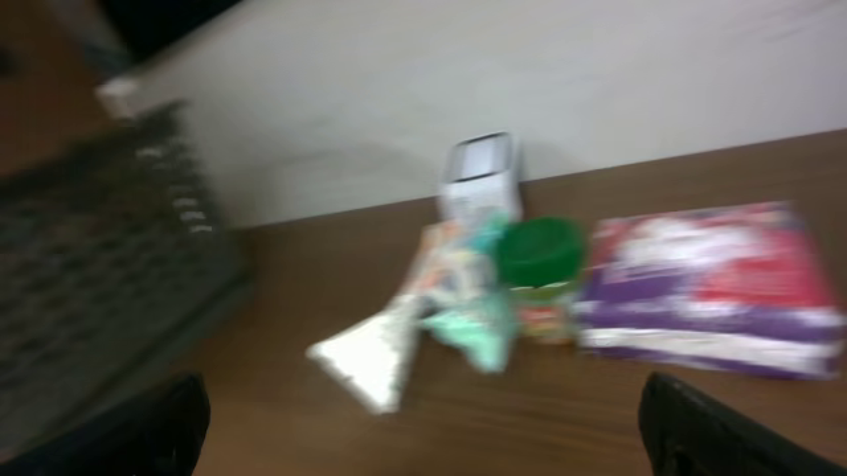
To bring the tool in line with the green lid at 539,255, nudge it right.
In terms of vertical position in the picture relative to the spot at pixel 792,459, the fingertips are further up.
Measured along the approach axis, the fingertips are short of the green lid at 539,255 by 20 centimeters.
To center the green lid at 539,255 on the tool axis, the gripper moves 8 centimeters to the right and 7 centimeters down.
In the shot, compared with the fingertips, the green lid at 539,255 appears higher.
